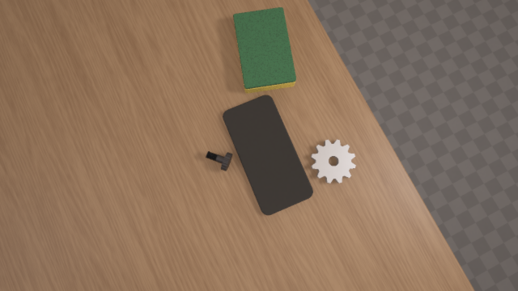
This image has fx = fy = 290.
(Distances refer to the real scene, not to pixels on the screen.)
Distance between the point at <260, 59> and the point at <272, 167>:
14.3 centimeters
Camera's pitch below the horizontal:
82 deg
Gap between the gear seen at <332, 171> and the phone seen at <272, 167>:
1.0 centimeters
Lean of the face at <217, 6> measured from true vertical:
90 deg
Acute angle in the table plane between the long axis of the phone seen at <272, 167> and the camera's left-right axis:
67 deg
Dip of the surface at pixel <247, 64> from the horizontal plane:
0 deg
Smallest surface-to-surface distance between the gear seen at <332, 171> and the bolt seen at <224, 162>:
10.3 centimeters
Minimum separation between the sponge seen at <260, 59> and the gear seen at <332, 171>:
8.7 centimeters
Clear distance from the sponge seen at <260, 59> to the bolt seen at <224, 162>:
8.6 centimeters
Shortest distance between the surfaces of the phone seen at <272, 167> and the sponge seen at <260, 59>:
0.7 centimeters
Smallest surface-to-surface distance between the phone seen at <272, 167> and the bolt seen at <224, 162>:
0.6 centimeters
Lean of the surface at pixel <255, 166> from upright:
90 deg
